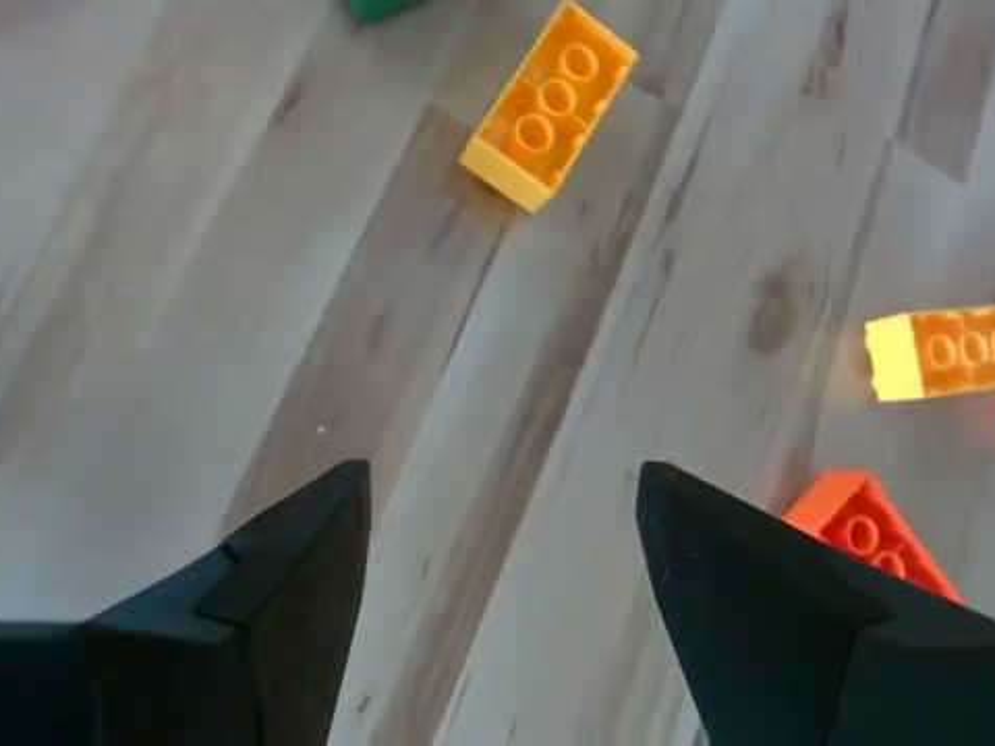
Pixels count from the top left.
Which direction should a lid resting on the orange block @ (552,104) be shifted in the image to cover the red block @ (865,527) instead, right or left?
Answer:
Right
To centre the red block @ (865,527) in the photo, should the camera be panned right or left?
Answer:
Right
